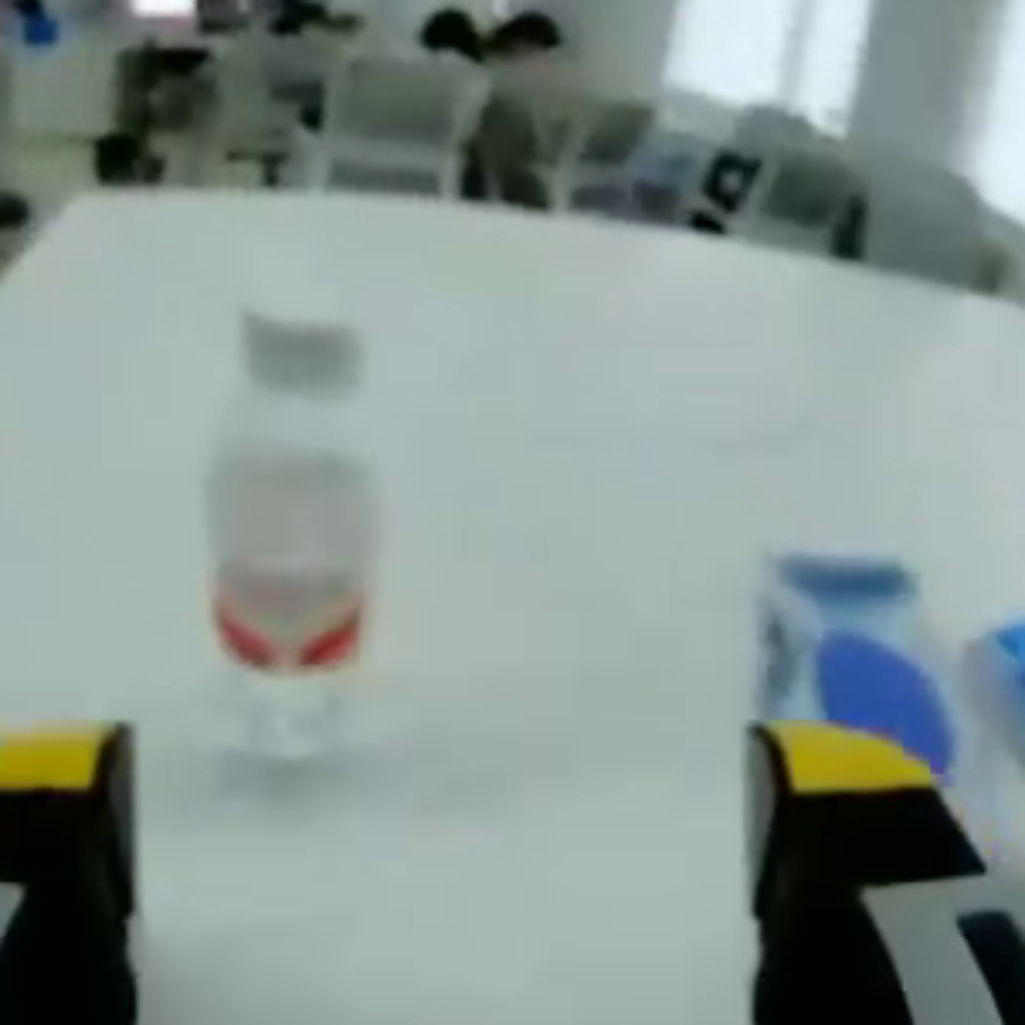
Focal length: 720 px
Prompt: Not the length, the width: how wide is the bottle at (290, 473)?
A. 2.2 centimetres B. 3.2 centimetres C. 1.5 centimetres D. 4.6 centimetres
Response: D

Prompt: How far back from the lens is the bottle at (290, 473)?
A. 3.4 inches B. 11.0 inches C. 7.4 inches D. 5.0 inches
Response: C

